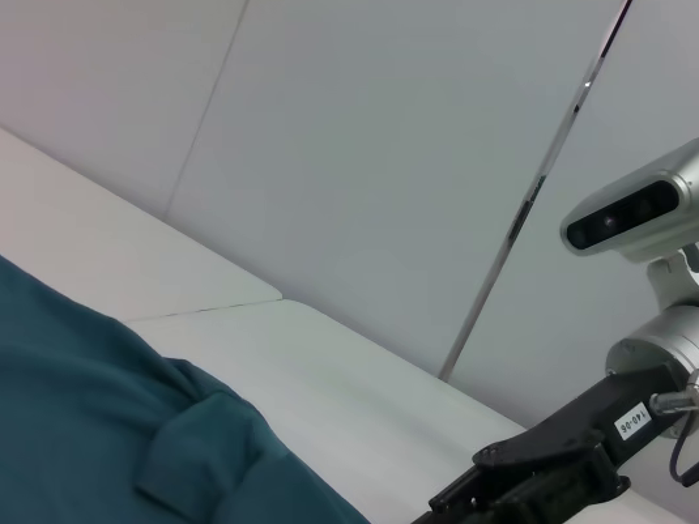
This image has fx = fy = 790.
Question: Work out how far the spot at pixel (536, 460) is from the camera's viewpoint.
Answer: It's 39.2 centimeters away.

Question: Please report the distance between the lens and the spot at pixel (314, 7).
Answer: Looks like 85.3 centimeters.

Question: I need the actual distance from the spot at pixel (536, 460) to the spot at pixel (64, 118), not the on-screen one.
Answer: approx 78.9 centimeters

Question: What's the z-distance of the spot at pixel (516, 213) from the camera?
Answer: It's 78.8 centimeters away.

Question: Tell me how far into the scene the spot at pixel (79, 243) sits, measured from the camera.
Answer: Close to 73.3 centimeters.

